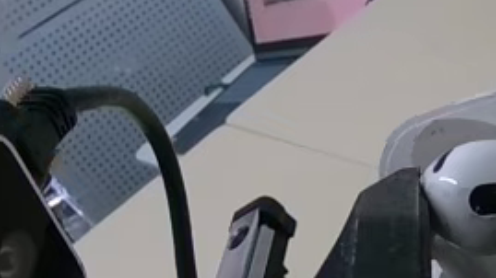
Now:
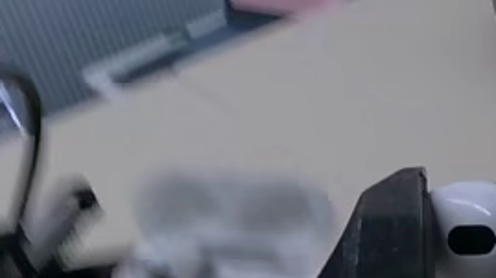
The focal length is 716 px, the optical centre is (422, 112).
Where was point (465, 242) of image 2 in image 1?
on the gripper
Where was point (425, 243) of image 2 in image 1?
on the gripper
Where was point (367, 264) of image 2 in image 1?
on the gripper
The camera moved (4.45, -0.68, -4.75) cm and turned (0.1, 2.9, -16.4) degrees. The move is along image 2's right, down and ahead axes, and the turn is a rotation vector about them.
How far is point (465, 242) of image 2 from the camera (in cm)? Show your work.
In image 1: it moves with the camera, so can't triangulate
Depth by eye: about 9.5 cm
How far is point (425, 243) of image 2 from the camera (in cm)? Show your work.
In image 1: it moves with the camera, so can't triangulate
Depth by eye: about 7.5 cm
